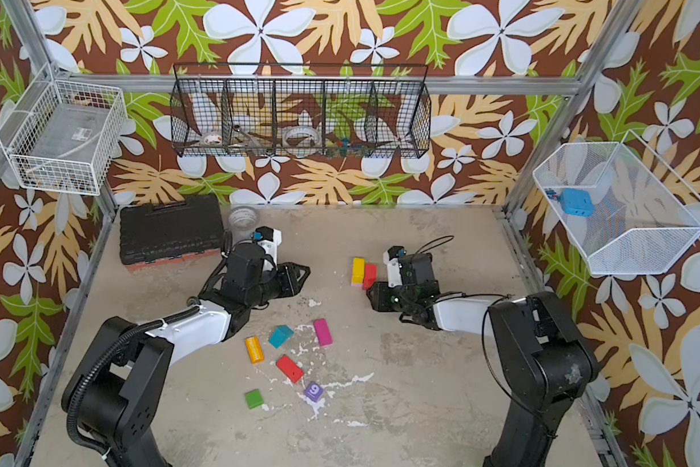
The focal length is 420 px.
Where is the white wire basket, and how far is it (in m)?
(61, 136), 0.873 m
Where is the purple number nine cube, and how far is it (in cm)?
(314, 391), 87.6 cm
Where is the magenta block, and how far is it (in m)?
(325, 338), 0.963 m
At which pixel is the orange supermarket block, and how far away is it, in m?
(256, 354), 0.928 m
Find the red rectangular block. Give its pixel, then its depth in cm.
(284, 363), 93.1 cm
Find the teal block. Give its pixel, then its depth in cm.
(281, 333), 95.2 cm
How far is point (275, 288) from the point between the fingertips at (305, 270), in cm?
12.1
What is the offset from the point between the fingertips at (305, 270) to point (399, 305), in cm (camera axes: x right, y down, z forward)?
19.9, 7.4, -2.1
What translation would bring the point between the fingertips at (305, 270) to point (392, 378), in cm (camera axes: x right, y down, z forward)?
18.9, 23.5, -0.2
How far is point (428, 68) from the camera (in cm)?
91.2
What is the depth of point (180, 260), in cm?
108.4
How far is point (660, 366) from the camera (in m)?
0.751
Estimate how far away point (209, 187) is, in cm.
121.9
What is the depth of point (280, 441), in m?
0.830
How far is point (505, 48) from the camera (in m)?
0.906
